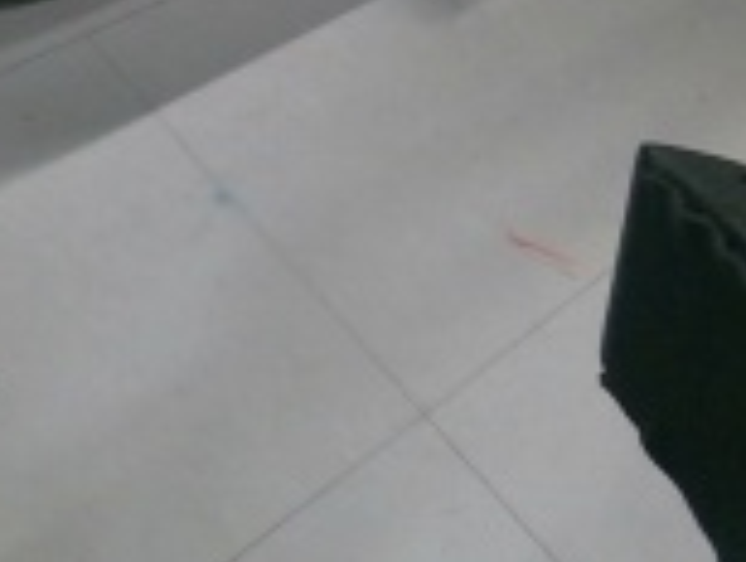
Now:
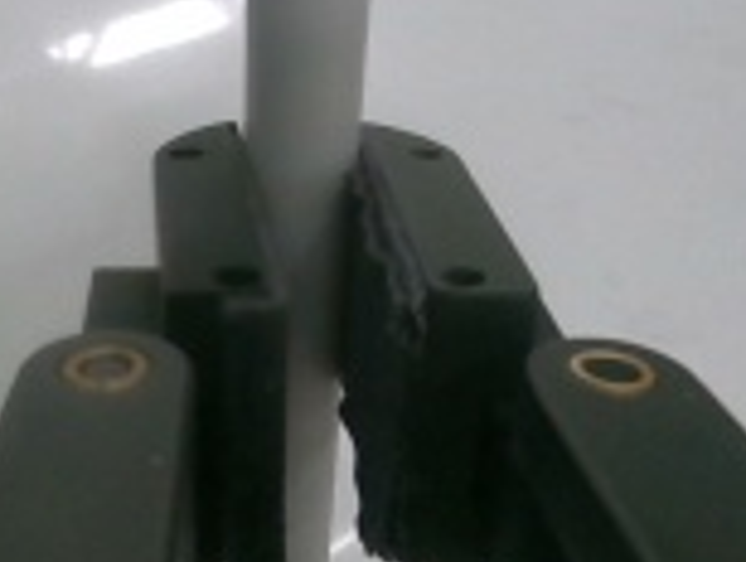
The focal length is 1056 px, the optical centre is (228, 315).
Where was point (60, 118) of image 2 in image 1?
out of view
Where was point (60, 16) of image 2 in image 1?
out of view
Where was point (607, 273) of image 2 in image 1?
out of view
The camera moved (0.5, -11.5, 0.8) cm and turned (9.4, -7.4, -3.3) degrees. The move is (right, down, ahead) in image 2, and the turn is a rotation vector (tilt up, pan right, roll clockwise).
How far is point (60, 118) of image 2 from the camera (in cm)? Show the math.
In image 1: out of view, so can't triangulate
Depth ≈ 15.1 cm
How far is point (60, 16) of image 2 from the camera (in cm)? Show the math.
In image 1: out of view, so can't triangulate
Depth ≈ 15.1 cm
